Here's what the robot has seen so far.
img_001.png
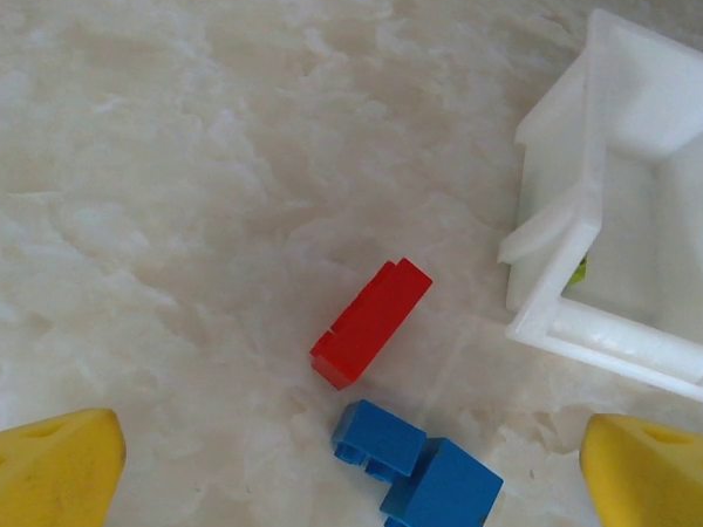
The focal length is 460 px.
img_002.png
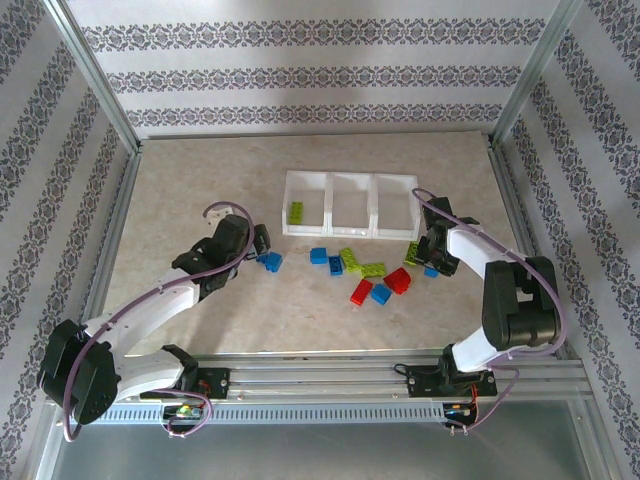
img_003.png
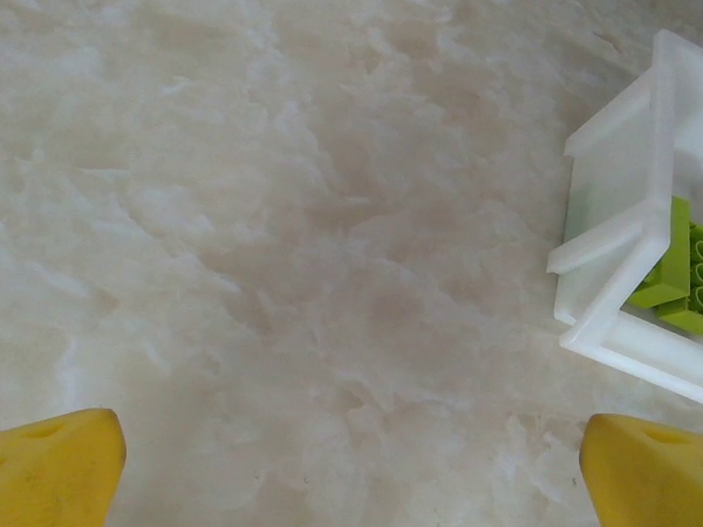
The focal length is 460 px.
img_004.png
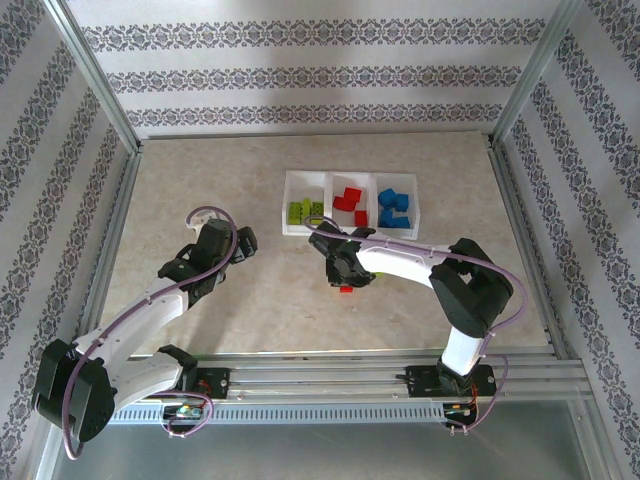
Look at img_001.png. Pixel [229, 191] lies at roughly 10 inches from the camera.
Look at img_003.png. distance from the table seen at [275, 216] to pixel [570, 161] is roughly 8 inches
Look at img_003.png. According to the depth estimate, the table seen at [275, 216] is 10 inches from the camera.
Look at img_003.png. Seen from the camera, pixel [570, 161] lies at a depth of 12 inches.
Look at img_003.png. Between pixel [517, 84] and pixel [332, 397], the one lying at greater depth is pixel [517, 84].
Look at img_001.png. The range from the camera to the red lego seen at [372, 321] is 8 inches.
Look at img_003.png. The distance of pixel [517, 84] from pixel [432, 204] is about 5 inches.
